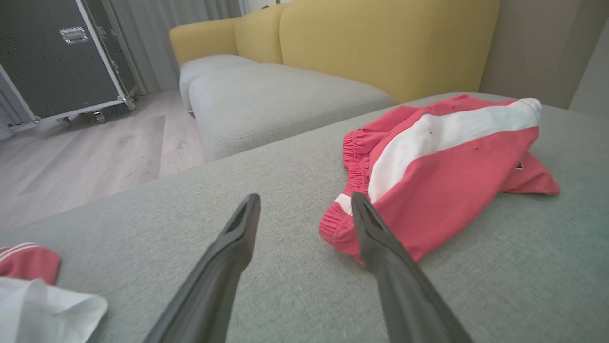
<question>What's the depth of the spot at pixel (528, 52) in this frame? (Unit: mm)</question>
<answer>650 millimeters from the camera.</answer>
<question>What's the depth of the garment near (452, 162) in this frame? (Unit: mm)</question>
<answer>210 millimeters from the camera.</answer>
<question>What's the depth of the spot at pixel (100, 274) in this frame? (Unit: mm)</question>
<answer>192 millimeters from the camera.</answer>
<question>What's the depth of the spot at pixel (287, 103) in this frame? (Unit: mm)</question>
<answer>637 millimeters from the camera.</answer>
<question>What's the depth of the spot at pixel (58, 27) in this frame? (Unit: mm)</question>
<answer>1604 millimeters from the camera.</answer>
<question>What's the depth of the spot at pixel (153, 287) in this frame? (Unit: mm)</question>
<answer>177 millimeters from the camera.</answer>
